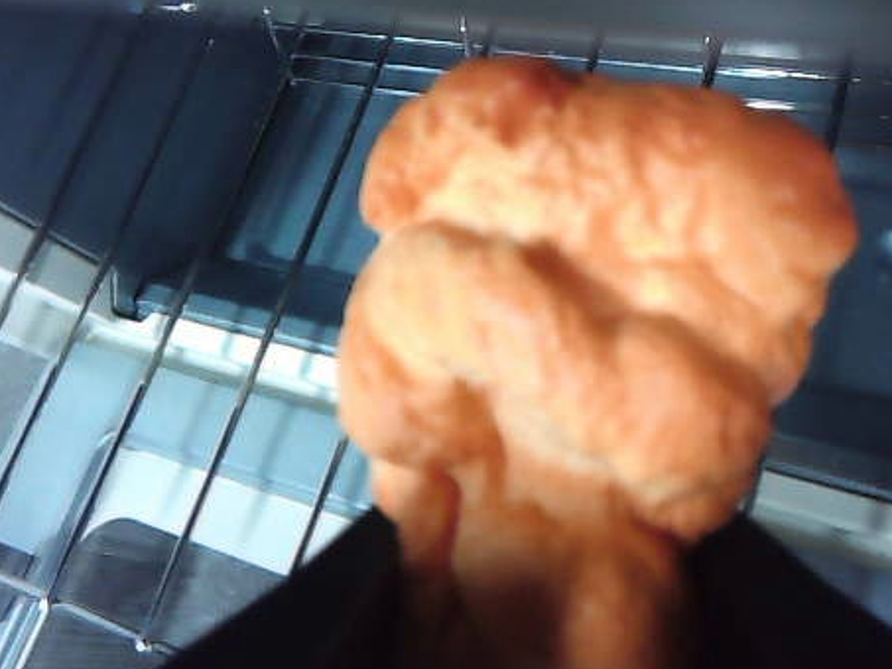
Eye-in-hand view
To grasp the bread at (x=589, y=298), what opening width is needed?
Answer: 4.3 centimetres
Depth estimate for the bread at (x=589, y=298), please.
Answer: 8.4 centimetres
